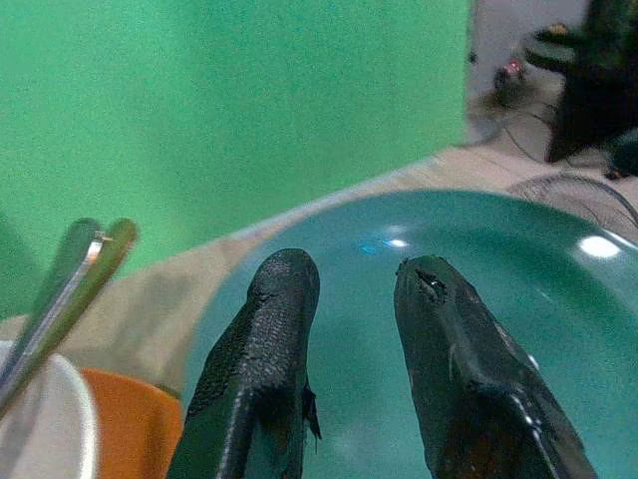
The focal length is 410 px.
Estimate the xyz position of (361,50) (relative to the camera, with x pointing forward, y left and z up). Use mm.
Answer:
(304, -29, 141)

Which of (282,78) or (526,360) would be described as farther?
(282,78)

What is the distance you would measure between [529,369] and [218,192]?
0.276 meters

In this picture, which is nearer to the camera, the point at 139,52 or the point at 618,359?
the point at 618,359

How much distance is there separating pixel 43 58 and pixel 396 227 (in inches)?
8.87

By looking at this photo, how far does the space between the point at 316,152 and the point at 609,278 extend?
216 mm

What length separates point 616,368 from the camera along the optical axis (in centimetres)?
16.9

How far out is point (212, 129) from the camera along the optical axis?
286mm

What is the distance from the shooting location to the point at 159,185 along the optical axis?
288 mm

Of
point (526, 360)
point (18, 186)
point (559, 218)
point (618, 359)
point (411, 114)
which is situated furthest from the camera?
point (411, 114)

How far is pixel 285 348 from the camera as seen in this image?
2.54 inches

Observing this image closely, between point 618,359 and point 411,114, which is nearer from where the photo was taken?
point 618,359

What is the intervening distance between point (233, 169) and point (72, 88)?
11.1 cm

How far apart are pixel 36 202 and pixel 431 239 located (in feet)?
0.828

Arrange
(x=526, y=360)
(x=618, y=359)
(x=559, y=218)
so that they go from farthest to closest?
1. (x=559, y=218)
2. (x=618, y=359)
3. (x=526, y=360)

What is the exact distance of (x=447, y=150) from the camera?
15.27 inches

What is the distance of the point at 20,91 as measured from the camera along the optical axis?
23.0cm

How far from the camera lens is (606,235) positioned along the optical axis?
0.197m

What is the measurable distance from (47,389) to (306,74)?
245 mm

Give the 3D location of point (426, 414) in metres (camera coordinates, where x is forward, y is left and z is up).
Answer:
(0.076, -0.020, -0.033)

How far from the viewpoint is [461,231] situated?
243 mm

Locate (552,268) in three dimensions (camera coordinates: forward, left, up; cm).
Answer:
(20.7, -11.8, -1.6)

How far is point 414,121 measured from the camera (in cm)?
35.7
